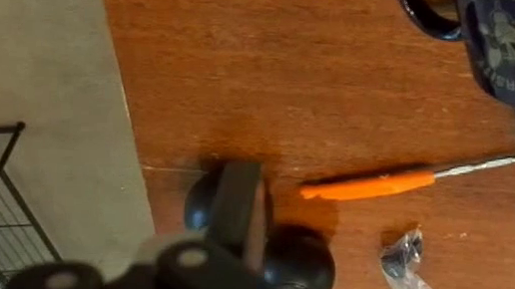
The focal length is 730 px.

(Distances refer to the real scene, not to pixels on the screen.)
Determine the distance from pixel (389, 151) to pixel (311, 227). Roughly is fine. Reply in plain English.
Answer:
The real-world distance between pixel (389, 151) and pixel (311, 227) is approximately 11 cm.
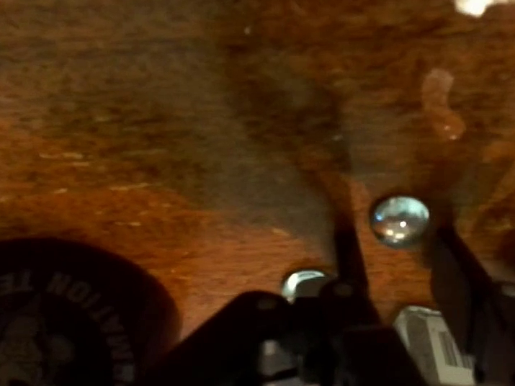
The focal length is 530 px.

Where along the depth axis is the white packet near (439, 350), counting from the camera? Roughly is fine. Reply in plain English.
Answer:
Along the camera's viewing axis, the white packet near (439, 350) is 17 cm out.
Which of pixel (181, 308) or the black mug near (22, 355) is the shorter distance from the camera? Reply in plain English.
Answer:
Comparing pixel (181, 308) with the black mug near (22, 355), the nearer to the camera is the black mug near (22, 355).
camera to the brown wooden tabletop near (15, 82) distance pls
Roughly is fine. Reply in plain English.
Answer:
The brown wooden tabletop near (15, 82) has a depth from the camera of 14 cm.
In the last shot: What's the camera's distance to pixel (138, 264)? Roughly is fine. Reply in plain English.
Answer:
The distance from the camera to pixel (138, 264) is 18 cm.
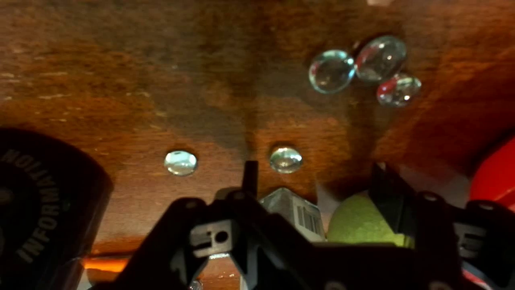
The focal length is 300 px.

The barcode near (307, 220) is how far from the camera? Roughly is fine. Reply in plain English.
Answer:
Measured from the camera, the barcode near (307, 220) is 19 cm away.
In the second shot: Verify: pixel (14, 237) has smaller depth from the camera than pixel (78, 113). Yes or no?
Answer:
No
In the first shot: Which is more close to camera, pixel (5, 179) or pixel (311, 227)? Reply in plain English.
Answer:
From the camera's viewpoint, the closer of pixel (5, 179) and pixel (311, 227) is pixel (311, 227).
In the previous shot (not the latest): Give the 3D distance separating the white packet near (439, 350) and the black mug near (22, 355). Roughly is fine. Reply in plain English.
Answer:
As the crow flies, the white packet near (439, 350) to the black mug near (22, 355) is 12 cm.
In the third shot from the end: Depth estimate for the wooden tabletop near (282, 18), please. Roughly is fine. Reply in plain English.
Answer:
The wooden tabletop near (282, 18) has a depth from the camera of 46 cm.
